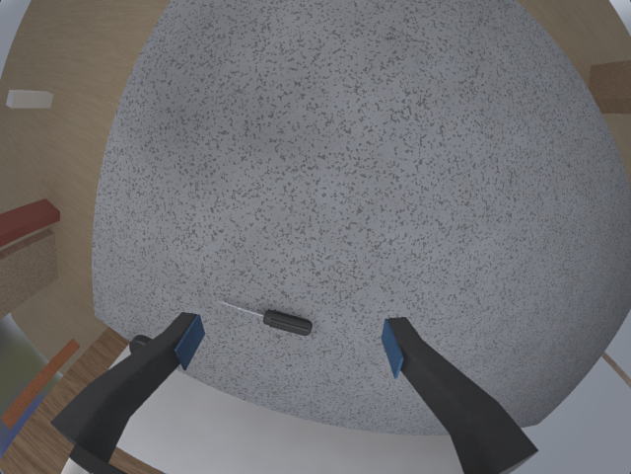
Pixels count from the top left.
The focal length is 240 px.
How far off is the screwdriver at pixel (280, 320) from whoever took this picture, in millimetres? Approx. 298 mm
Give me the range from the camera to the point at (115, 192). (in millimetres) Approx. 265 mm
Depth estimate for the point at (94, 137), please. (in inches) Approx. 41.0 in
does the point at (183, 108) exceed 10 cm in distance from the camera Yes
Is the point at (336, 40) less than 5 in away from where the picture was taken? No
